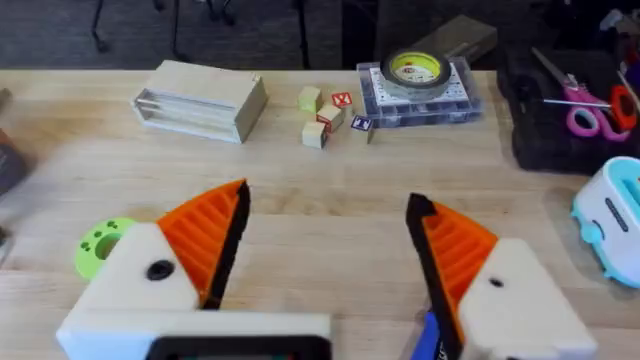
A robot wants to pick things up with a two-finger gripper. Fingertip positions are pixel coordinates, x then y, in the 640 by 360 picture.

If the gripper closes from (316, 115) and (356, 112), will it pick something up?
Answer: Yes

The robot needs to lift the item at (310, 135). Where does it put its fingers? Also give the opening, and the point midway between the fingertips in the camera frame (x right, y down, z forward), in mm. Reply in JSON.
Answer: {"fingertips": [[305, 119], [339, 143]], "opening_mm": 77, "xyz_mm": [-4, -69, 588]}

